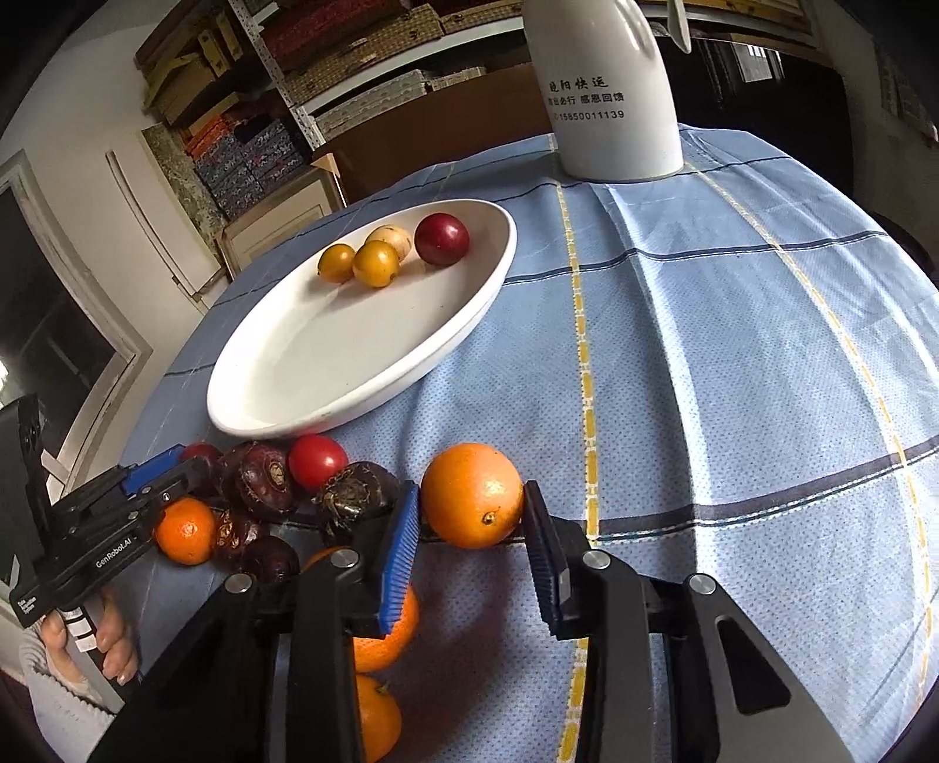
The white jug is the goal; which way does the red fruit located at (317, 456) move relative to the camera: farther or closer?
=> farther
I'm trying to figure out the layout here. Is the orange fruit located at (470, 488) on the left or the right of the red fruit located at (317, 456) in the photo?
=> right
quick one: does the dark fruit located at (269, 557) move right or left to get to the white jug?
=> right
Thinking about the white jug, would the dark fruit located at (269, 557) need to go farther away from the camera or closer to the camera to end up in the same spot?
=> farther
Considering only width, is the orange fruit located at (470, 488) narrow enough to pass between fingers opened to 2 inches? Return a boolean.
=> true
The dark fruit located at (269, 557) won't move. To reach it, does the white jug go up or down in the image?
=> down
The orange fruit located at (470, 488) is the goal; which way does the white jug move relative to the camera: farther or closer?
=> closer
